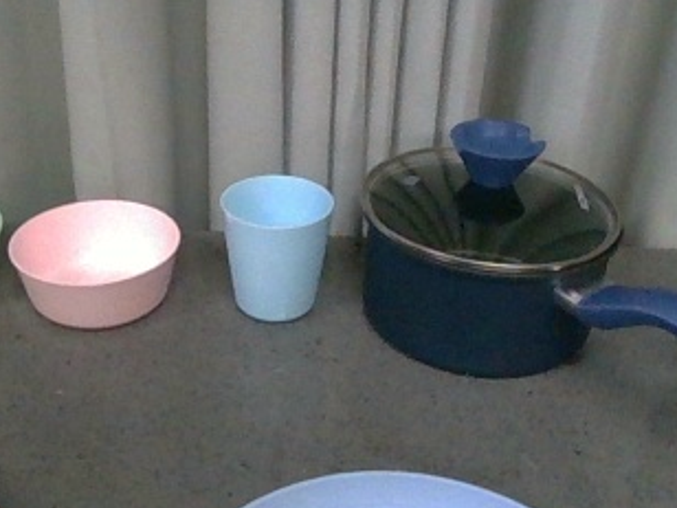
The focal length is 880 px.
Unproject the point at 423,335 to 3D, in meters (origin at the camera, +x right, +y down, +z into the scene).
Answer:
(0.053, 0.051, 0.561)

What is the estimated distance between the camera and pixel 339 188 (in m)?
0.688

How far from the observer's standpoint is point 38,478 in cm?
45.8

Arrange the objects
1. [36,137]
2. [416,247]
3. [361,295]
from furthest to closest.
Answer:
1. [36,137]
2. [361,295]
3. [416,247]

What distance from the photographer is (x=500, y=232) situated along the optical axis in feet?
1.814

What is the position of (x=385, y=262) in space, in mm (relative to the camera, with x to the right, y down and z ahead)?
(29, 6, 558)

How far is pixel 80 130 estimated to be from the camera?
2.135ft

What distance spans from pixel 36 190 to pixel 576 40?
0.441m

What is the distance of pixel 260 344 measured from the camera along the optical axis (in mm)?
576

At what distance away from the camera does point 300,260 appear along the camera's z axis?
22.56 inches

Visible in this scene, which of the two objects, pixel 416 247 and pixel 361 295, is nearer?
pixel 416 247

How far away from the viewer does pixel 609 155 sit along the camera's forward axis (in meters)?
0.707

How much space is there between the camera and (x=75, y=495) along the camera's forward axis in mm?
450

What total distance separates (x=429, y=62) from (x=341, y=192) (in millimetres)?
122

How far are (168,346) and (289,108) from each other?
0.682 ft

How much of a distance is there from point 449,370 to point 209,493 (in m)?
0.181

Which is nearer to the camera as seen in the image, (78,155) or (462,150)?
(462,150)

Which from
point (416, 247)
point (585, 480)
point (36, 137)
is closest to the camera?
point (585, 480)

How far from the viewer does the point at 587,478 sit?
0.491 meters

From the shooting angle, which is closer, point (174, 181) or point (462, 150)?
point (462, 150)

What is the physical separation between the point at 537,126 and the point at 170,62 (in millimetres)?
286

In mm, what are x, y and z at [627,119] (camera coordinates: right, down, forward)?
(224, -105, 699)

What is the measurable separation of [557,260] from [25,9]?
16.62 inches
